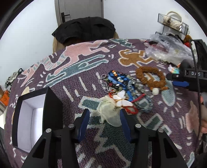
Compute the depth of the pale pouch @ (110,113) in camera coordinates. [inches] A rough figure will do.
Somewhere near 5 inches.
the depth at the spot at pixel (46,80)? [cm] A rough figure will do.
21 centimetres.
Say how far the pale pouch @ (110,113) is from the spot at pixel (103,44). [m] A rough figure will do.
Estimated: 0.32 metres.
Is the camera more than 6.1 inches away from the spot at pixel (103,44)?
Yes.
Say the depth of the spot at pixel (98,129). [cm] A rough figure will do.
Roughly 13 centimetres from the viewpoint.
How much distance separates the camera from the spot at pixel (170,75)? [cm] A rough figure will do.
Estimated at 15 centimetres.
